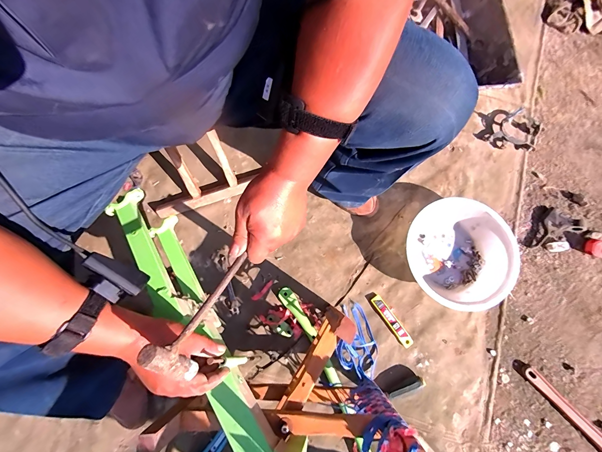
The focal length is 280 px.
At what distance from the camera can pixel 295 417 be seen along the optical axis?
1.408ft

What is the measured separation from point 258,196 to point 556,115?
92.3cm

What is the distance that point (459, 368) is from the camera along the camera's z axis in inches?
25.84

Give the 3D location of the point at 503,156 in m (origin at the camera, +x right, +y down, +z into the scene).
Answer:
(0.548, -0.189, 0.763)

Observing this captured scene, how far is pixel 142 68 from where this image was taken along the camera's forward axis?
0.186 metres

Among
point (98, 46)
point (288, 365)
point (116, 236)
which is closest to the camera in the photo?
point (98, 46)

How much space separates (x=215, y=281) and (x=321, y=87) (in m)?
0.564

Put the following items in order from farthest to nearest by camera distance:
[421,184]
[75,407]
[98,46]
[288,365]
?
[421,184], [288,365], [75,407], [98,46]

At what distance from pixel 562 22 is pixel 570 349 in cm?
93.9

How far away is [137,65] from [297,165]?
0.177m

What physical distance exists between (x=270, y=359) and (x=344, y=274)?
269 millimetres

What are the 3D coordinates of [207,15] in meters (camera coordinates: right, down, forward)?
(-0.060, -0.135, 0.181)

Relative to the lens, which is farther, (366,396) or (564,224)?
(564,224)

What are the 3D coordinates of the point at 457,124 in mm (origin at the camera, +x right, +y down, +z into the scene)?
(177, -115, 318)

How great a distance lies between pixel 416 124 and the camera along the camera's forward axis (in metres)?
0.313

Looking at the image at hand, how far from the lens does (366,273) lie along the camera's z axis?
0.706 metres

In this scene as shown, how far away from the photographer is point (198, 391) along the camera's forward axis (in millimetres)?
355

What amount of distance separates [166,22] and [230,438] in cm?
46.0

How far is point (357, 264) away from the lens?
707 millimetres

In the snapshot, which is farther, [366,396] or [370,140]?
[366,396]

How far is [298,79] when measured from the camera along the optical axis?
284 millimetres

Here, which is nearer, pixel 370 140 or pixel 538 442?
pixel 370 140

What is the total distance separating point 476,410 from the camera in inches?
25.02
